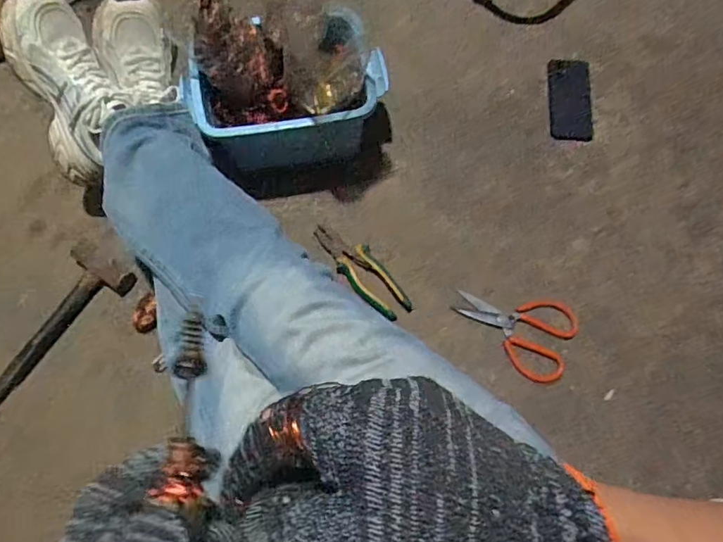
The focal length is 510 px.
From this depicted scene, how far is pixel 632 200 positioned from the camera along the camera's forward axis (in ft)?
2.643

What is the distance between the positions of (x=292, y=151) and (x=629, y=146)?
1.805 ft

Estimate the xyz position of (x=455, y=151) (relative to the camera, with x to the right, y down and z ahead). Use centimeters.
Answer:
(16.1, -20.4, 87.6)

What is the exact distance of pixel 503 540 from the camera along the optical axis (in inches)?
6.60

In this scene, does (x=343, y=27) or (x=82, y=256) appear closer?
(x=343, y=27)

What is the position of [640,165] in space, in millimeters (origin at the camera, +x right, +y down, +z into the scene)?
(454, -171, 832)

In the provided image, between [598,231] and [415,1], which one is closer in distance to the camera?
[598,231]

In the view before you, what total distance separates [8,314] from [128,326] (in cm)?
18.1

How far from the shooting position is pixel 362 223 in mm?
841

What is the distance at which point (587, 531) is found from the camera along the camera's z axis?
17.6 cm

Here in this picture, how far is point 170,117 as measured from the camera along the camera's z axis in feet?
2.326

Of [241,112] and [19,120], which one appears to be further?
[19,120]

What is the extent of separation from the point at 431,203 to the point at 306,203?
20.7 centimetres

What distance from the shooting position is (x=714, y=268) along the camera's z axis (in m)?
0.799

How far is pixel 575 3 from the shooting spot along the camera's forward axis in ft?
3.139

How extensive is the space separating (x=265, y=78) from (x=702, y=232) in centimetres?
71.9

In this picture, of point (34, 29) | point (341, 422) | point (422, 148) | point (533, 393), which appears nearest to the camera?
point (341, 422)

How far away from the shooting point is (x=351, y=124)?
814 millimetres

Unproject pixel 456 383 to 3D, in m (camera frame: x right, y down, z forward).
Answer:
(0.092, 0.109, 0.497)

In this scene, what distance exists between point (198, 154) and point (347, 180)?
0.254 m

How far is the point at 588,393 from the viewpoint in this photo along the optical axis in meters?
0.750

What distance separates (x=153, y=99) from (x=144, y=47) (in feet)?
0.233

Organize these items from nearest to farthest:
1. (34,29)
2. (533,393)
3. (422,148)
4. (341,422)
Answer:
(341,422)
(34,29)
(533,393)
(422,148)
